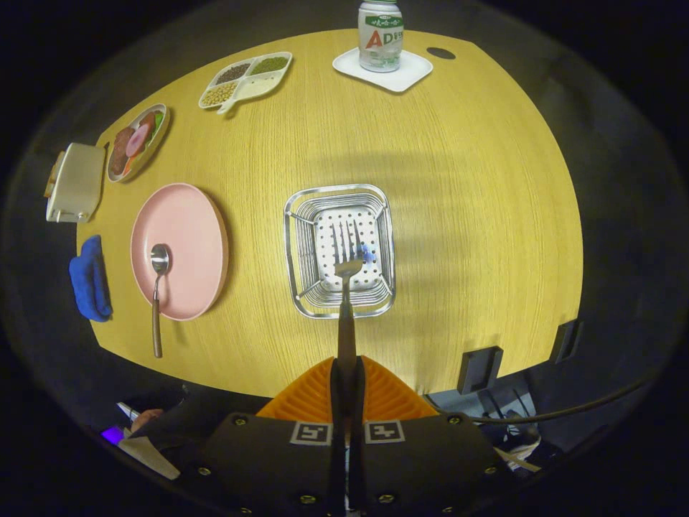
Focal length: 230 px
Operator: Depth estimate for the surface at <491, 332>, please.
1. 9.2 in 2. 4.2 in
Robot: 1
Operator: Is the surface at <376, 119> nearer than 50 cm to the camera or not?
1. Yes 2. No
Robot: 1
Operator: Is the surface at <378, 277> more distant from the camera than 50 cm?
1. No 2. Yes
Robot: 1
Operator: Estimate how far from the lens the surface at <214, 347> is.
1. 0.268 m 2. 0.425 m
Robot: 1
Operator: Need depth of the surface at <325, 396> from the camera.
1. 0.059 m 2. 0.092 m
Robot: 2
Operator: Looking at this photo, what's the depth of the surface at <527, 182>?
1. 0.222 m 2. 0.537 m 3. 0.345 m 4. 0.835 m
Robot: 1
